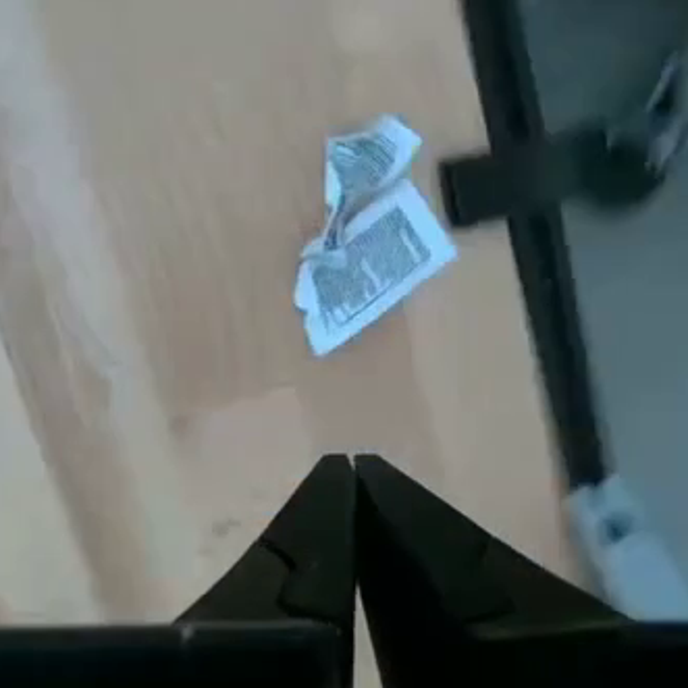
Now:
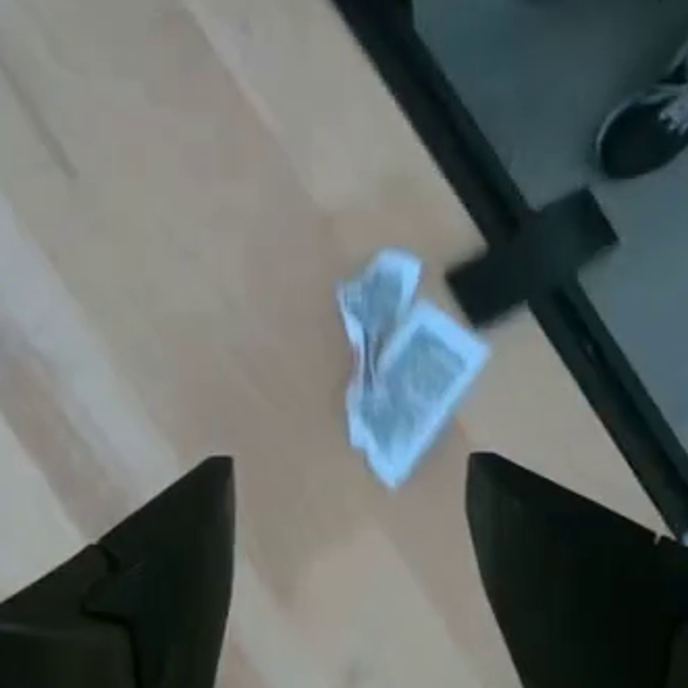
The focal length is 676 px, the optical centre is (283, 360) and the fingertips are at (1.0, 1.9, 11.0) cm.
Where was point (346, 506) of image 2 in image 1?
[268, 362]
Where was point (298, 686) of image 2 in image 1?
[166, 520]
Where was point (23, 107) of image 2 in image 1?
out of view
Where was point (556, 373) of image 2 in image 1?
[510, 301]
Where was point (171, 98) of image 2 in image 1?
out of view
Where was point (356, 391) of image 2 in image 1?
[316, 248]
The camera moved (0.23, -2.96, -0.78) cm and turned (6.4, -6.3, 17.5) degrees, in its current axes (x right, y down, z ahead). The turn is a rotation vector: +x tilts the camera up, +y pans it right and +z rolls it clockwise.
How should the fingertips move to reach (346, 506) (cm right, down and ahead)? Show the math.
Match in image 1: (268, 362)
Lens distortion: small
With the camera's turn undone = (268, 362) rotated by (-6.4, 6.3, -17.5) degrees = (354, 430)
Parallax in y = 430 − 506 = -76 px
Pixels from centre = 430 − 360 = 70 px
Depth = (focal length × move down − pixels from centre × move ahead) / parallax = (676 × (-2.96) − 70 × (-0.78)) / (-76) = (-2000.96 − (-54.6)) / (-76) = -1946.36 / (-76) = 25.6 cm
Right of the camera = (x − centre x) × depth / focal length = (346 − 283) × 25.6 / 676 = 2.4 cm
Down from the camera = (y − centre y) × depth / focal length = (506 − 360) × 25.6 / 676 = 5.5 cm
Offset = (right, down, depth) − fingertips = (2.4, 5.5, 25.6) − (1.0, 1.9, 11.0) = (1.4, 3.6, 14.6) cm
Between the fingers? no
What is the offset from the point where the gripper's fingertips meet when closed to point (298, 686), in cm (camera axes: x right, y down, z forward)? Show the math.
Match in image 1: (166, 520)
Lens distortion: small
With the camera's turn undone = (166, 520) rotated by (-6.4, 6.3, -17.5) degrees = (304, 617)
Parallax in y = 617 − 686 = -69 px
Pixels from centre = 617 − 360 = 257 px
Depth = (focal length × move down − pixels from centre × move ahead) / parallax = (676 × (-2.96) − 257 × (-0.78)) / (-69) = (-2000.96 − (-200.46)) / (-69) = -1800.5 / (-69) = 26.1 cm
Right of the camera = (x − centre x) × depth / focal length = (298 − 283) × 26.1 / 676 = 0.6 cm
Down from the camera = (y − centre y) × depth / focal length = (686 − 360) × 26.1 / 676 = 12.6 cm
Offset = (right, down, depth) − fingertips = (0.6, 12.6, 26.1) − (1.0, 1.9, 11.0) = (-0.4, 10.7, 15.1) cm
Between the fingers? no
